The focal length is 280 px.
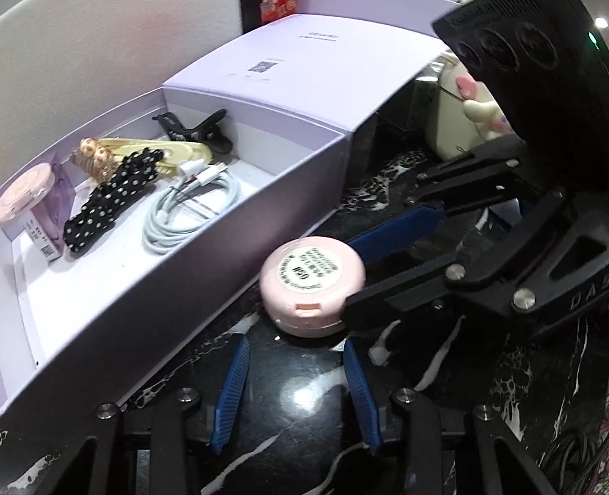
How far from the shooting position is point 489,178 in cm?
11.4

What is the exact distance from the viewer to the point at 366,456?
3.55 inches

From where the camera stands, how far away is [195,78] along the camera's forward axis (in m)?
0.209

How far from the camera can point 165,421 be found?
0.191ft

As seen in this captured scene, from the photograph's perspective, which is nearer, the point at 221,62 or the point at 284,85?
the point at 284,85

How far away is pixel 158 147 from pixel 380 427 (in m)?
0.231

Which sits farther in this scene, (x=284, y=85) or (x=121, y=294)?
(x=284, y=85)

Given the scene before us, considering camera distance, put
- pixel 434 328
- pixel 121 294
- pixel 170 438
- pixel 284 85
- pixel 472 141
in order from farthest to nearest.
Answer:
pixel 472 141 > pixel 284 85 > pixel 434 328 > pixel 121 294 > pixel 170 438

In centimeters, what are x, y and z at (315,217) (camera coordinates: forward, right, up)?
(16.3, 0.6, 1.8)

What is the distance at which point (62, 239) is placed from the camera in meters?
0.146

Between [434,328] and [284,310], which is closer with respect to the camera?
[284,310]

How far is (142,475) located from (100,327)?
0.242 ft

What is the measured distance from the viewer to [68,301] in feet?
0.402

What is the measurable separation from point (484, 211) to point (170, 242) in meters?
0.247

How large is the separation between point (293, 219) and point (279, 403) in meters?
0.089

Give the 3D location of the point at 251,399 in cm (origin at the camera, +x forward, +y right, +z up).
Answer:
(10.6, -2.3, -6.6)

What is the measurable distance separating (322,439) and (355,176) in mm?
186

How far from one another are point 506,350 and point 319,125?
174 millimetres

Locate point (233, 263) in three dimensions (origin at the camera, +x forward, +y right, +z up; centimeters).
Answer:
(11.8, -3.1, -0.7)

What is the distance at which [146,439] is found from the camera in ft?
0.182

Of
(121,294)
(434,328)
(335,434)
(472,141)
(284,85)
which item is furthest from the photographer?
(472,141)

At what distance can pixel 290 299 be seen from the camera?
11.3cm

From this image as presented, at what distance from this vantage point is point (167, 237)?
14.7cm
